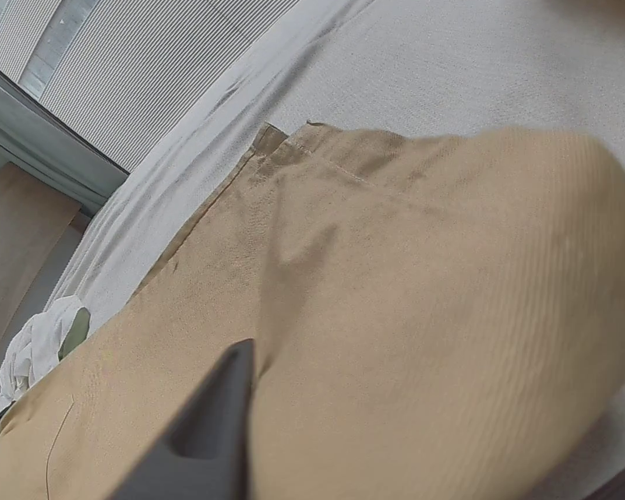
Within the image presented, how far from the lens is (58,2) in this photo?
2.021ft

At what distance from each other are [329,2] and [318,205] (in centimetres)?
44.1

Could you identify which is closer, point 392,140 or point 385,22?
point 392,140

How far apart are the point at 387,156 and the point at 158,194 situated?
390mm

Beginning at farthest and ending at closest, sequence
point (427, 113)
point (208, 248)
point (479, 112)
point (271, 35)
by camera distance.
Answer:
point (271, 35), point (208, 248), point (427, 113), point (479, 112)

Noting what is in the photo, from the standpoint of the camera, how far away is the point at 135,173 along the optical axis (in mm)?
874

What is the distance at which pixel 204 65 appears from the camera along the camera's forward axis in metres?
0.90

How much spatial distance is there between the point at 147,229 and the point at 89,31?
1.02 metres

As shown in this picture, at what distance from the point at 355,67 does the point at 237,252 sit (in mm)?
161

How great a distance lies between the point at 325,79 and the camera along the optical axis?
0.22 metres

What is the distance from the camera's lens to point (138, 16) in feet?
2.43

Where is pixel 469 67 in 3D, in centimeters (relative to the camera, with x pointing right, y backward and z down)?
(7.8, -12.0, -8.2)

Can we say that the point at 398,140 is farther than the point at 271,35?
No

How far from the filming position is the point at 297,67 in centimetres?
27.7

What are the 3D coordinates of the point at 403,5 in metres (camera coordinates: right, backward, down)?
(0.084, -0.198, -0.197)

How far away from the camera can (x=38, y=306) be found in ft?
2.67

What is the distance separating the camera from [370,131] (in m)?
0.13

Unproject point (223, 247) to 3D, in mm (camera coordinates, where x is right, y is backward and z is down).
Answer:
(-48, -162, 0)

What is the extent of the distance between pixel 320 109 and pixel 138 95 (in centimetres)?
107.3

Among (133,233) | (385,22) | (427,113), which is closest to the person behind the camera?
(427,113)

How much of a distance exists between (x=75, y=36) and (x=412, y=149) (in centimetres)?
130.6

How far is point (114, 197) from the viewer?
92.0 cm

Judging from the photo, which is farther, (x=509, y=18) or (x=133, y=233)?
(x=133, y=233)
